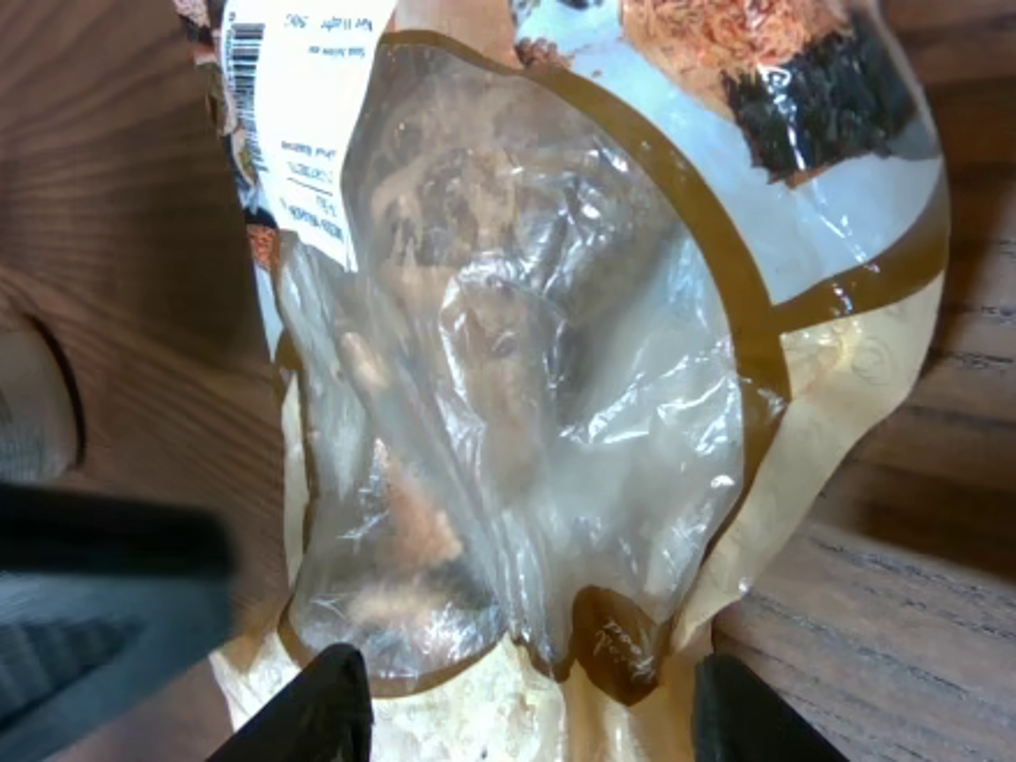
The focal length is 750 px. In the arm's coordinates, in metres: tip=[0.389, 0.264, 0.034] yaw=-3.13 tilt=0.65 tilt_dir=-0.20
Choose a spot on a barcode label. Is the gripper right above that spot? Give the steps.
Barcode label: at (250, 42)
Spot straight below the gripper: (638, 609)
Offset right in the image ≈ -0.071 m
Offset up in the image ≈ 0.083 m
Image right, in the arm's axes = (cos(yaw), sin(yaw)) = (cos(-3.13), sin(-3.13)) = (-1.000, -0.012)
Image up, in the arm's axes = (-sin(yaw), cos(yaw)) = (0.012, -1.000)
Move = offset right * image right + offset up * image up = -0.071 * (-1.000, -0.012) + 0.083 * (0.012, -1.000) = (0.072, -0.082) m
New position = tip + move = (0.389, 0.264) + (0.072, -0.082) = (0.461, 0.182) m
Distance to move = sqrt(0.072^2 + (-0.082)^2) = 0.109 m
Lined up (within 0.02 m)? 0.109 >= 0.02, so no
